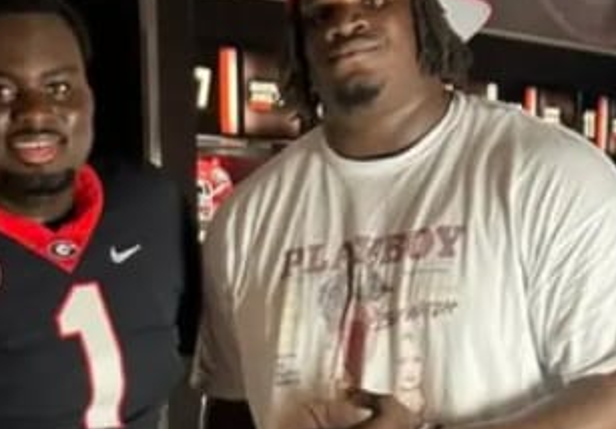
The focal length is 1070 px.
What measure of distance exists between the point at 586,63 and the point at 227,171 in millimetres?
2612

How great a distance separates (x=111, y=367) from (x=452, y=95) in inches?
22.6

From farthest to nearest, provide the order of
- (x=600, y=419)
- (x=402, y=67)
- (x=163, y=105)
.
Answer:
(x=163, y=105) > (x=402, y=67) > (x=600, y=419)

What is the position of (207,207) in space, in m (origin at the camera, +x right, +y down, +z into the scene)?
(-0.40, -0.03, 4.25)

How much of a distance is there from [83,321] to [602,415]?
1.98 feet

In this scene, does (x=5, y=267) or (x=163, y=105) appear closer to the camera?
(x=5, y=267)

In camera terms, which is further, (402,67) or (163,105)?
(163,105)

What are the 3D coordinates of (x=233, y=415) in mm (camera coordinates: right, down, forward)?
(-108, 294, 1541)

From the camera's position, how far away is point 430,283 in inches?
50.1

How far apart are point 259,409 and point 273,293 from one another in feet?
0.52

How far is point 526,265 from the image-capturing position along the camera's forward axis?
1.25 metres

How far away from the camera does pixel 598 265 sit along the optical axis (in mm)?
1224

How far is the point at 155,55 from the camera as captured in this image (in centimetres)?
390

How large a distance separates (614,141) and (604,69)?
44 cm

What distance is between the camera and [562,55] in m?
5.95

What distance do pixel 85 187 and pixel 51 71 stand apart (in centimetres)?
17

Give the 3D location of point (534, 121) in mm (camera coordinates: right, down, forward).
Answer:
(280, -114, 1365)

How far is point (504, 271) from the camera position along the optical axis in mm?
1258

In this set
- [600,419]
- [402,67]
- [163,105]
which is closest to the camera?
[600,419]

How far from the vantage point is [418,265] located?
129 centimetres

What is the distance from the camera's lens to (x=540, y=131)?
132 cm

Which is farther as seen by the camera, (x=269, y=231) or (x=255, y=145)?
(x=255, y=145)

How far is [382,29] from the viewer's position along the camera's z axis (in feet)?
4.60
